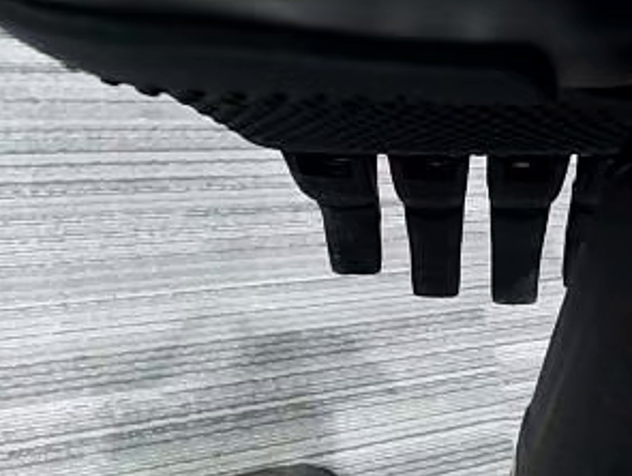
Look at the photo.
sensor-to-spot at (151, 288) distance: 0.590 meters
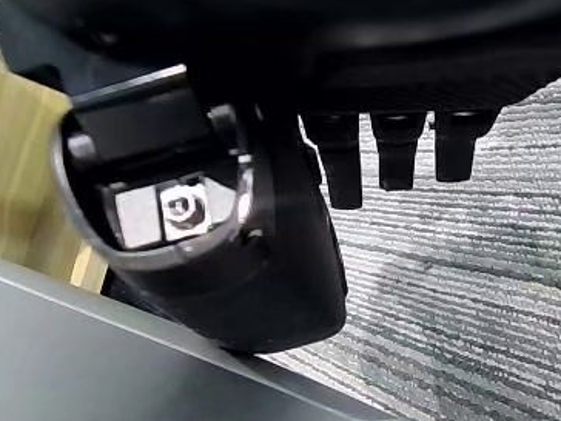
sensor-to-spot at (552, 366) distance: 0.181 meters
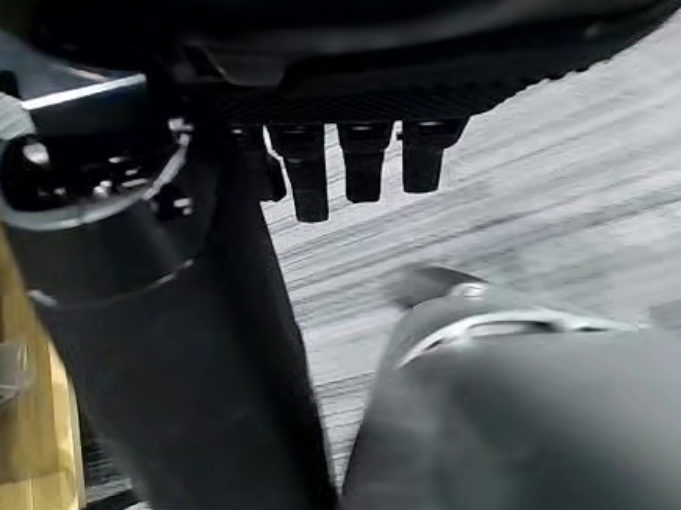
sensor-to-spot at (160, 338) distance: 0.074 meters
